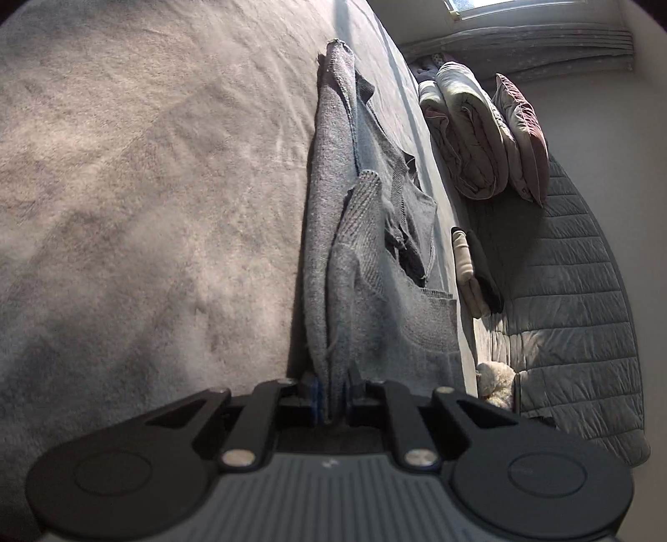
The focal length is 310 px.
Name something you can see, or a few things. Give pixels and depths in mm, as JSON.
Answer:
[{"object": "quilted mat", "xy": [575, 292], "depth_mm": 920}, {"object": "bed", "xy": [146, 187], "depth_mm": 96}, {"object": "ribbed cuff", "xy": [363, 196], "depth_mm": 195}, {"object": "grey sweater", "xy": [334, 233], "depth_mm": 179}]

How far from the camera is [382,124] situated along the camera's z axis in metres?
0.422

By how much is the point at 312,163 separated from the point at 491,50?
2.595 metres

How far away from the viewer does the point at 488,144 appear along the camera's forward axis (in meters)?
1.016

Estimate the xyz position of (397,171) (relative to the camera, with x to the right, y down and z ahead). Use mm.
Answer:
(86, -151, 361)

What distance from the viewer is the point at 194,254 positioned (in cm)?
11.2

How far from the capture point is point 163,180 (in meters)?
0.104

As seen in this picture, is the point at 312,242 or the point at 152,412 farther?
the point at 312,242

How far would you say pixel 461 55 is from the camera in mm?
1707

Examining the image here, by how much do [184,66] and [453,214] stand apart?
86.7cm

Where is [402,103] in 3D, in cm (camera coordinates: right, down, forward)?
(18.2, -47.1, 65.4)

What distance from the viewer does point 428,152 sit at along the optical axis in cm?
77.7

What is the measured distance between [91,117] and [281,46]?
19.9 centimetres

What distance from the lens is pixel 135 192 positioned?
0.092 meters

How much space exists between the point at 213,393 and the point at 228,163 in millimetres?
105

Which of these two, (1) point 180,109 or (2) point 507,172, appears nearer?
(1) point 180,109

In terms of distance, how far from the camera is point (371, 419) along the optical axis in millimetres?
98

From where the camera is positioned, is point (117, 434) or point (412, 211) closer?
point (117, 434)
